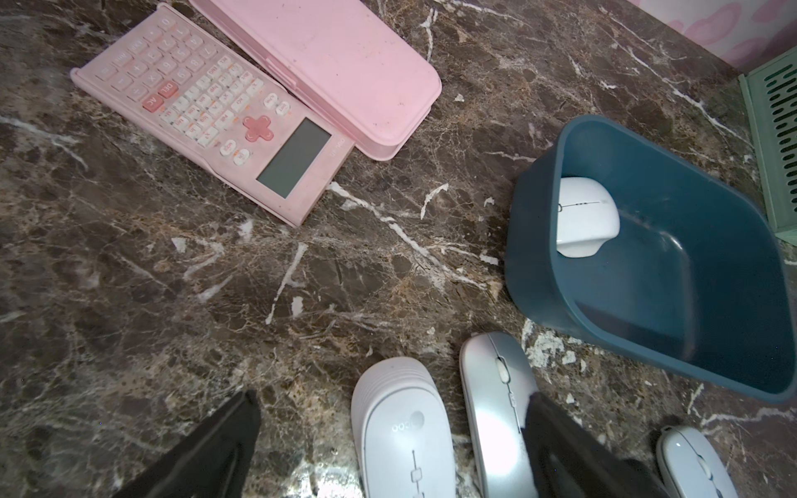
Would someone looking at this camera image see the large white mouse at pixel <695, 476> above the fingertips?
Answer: No
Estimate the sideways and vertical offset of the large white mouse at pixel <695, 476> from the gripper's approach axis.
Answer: 24.6 centimeters to the right, then 16.5 centimeters down
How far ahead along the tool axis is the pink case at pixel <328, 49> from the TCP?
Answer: About 18.7 centimeters
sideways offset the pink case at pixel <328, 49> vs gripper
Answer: 4.6 centimeters to the left
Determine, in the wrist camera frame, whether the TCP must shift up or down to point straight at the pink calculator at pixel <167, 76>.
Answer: Up
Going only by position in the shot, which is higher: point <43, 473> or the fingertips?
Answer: The fingertips
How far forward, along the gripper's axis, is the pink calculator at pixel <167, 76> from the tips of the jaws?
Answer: About 15.1 centimeters
